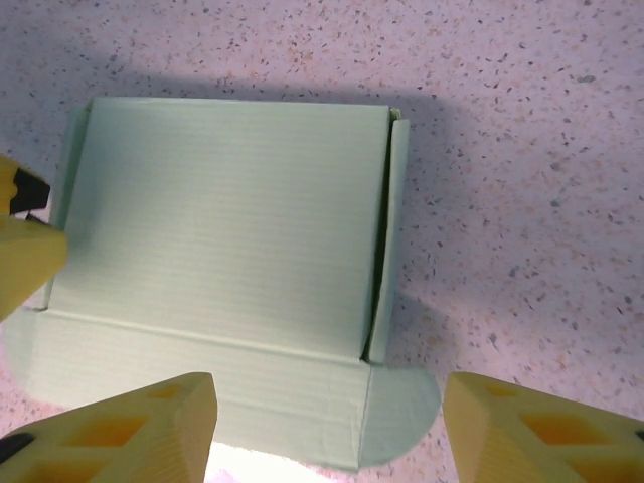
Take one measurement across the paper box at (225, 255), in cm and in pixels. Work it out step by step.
Physical size ≈ 14.0 cm
Endpoints: (219, 441), (231, 101)
Size in the image = √((231 - 219)² + (441 - 101)²) = 340 px
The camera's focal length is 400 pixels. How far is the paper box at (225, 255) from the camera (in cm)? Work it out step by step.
Distance = focal length × physical size / size in the image = 400 × 14.0 / 340 = 16.5 cm
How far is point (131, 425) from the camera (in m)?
0.071
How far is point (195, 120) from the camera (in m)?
0.173
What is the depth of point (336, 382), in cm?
14.6
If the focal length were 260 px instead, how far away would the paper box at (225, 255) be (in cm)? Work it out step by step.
Distance = focal length × physical size / size in the image = 260 × 14.0 / 340 = 10.7 cm
